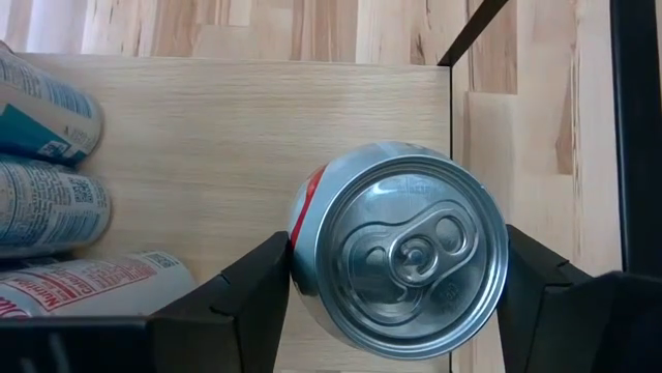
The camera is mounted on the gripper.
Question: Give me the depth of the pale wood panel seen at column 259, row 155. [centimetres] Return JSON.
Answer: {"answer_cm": 21.6}

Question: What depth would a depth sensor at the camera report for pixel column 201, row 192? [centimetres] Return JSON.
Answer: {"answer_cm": 21.3}

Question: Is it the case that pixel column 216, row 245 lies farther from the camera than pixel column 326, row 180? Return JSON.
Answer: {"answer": true}

